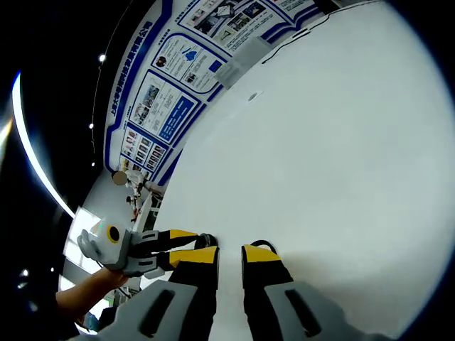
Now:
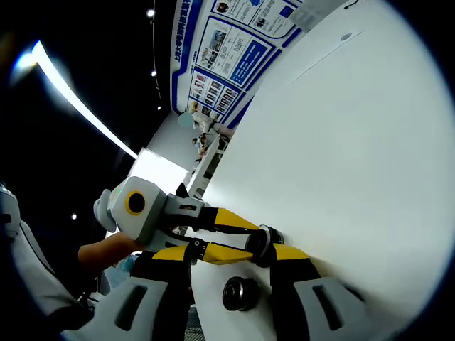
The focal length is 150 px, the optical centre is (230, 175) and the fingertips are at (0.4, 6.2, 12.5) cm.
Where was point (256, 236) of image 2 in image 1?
[199, 241]
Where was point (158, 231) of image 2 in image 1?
[130, 258]
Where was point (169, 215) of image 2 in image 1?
[135, 245]
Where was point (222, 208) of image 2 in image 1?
[172, 229]
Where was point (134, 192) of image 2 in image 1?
[112, 225]
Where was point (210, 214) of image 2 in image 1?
[165, 234]
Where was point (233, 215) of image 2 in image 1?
[181, 231]
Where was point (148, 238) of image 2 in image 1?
[124, 264]
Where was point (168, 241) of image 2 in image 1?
[140, 261]
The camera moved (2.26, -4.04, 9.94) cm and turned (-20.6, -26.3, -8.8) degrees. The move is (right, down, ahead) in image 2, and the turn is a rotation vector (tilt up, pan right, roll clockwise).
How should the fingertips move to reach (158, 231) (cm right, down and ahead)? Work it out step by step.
In image 1: (130, 258)
Lens distortion: too large to triangulate
Estimated depth ≈ 16.2 cm
Right of the camera ≈ -9.0 cm
Down from the camera ≈ 7.0 cm
Offset = (right, down, depth) − fingertips = (-9.0, 7.0, 16.2) − (0.4, 6.2, 12.5) = (-9.4, 0.8, 3.7) cm
Would the fingertips close on that exact spot? no
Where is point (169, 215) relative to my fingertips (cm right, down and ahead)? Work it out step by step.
In image 1: (135, 245)
Lens distortion: too large to triangulate
Estimated depth ≈ 16.9 cm
Right of the camera ≈ -7.5 cm
Down from the camera ≈ 4.9 cm
Offset = (right, down, depth) − fingertips = (-7.5, 4.9, 16.9) − (0.4, 6.2, 12.5) = (-7.9, -1.3, 4.4) cm
Would the fingertips close on that exact spot? no
